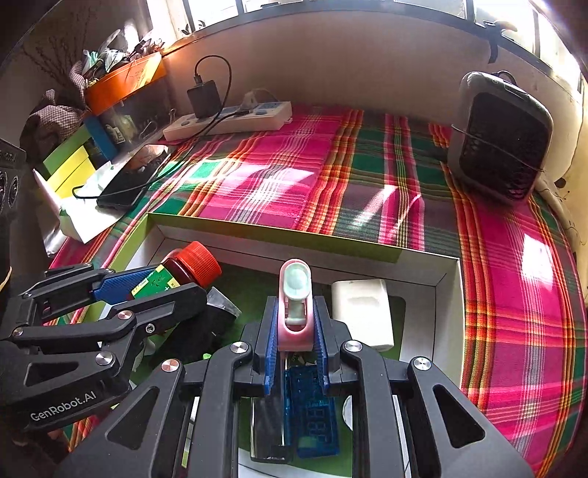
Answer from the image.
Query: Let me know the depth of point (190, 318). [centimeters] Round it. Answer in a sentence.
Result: Point (190, 318) sits about 11 centimetres away.
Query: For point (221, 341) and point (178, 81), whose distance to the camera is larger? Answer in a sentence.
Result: It's point (178, 81).
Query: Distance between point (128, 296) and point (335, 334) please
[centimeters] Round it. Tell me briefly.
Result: Roughly 12 centimetres.
